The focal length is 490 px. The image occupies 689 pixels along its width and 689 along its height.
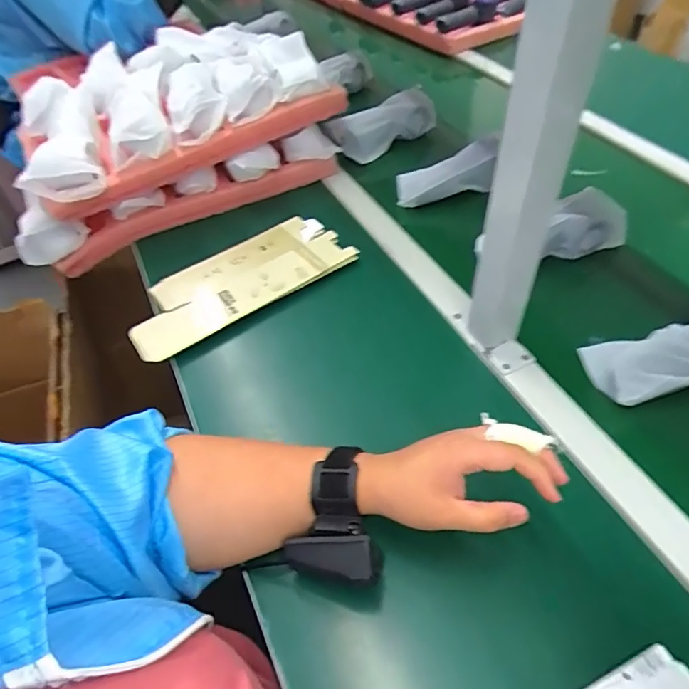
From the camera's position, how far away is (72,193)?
623mm

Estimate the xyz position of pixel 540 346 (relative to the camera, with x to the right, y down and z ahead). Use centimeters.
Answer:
(23.3, 0.3, 58.3)

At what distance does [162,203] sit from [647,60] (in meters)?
1.009

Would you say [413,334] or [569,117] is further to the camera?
[413,334]

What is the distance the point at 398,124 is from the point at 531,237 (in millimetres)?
472

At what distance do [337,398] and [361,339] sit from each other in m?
0.083

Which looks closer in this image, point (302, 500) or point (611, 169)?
point (302, 500)

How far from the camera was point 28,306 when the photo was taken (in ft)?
2.968

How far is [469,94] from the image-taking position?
3.802 feet

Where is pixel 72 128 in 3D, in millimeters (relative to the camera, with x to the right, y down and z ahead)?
(-351, -278, 643)

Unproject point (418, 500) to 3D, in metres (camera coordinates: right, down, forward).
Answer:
(0.052, 0.108, 0.337)

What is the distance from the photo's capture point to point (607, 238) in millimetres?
603

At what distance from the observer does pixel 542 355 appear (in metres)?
0.581

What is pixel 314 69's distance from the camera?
71.0 cm

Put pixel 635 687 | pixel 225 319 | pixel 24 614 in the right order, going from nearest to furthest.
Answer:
pixel 24 614 → pixel 635 687 → pixel 225 319

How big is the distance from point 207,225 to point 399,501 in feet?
1.742

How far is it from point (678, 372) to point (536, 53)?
0.315 metres

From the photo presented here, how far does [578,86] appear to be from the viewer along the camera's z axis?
0.334 meters

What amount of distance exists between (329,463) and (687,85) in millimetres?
1177

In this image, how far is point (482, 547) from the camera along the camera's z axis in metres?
0.401

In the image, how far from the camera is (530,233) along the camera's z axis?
43.1cm

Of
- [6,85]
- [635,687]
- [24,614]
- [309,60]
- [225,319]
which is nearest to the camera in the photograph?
[24,614]

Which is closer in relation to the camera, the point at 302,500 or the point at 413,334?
the point at 302,500
